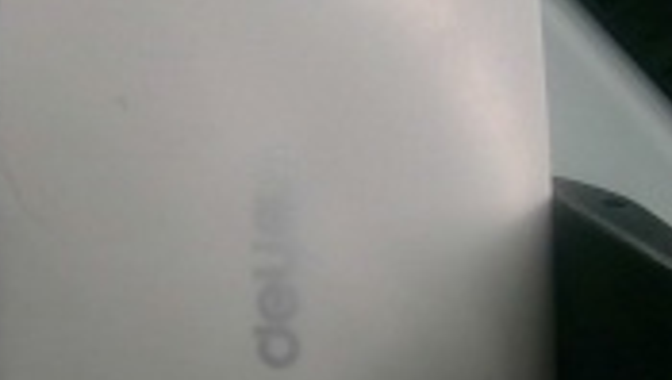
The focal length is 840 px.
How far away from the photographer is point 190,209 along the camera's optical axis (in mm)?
87

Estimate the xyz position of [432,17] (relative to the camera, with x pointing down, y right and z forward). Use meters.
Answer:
(-0.019, 0.010, 0.095)

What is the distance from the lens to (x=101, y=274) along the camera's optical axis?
85 millimetres

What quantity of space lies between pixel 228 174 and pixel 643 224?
43 millimetres

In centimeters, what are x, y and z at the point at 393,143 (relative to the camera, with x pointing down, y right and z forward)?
(-0.5, 0.6, 9.2)

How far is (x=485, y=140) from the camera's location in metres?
0.10

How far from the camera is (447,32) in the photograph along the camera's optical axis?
95 mm

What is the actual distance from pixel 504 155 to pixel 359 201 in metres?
0.02

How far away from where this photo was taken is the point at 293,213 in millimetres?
89

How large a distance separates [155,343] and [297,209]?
2.1 centimetres

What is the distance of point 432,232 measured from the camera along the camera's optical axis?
92mm

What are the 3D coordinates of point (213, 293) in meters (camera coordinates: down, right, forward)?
(0.011, -0.013, 0.087)

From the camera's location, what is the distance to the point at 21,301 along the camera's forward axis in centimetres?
8.4

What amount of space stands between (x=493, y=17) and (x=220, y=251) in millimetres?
40

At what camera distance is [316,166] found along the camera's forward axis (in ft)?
0.30

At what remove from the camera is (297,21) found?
0.09 metres

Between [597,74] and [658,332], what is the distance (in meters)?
0.07

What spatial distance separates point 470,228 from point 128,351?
0.04 m
